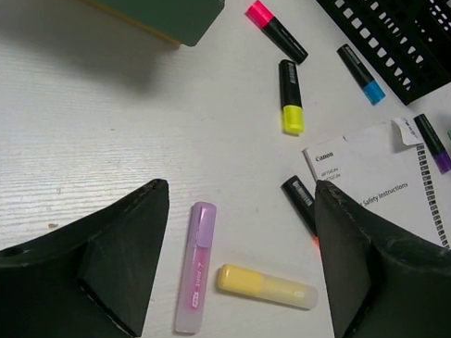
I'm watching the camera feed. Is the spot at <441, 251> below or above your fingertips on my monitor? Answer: Below
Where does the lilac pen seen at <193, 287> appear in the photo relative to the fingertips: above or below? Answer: Below
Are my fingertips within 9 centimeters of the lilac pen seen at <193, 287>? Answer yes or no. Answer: No
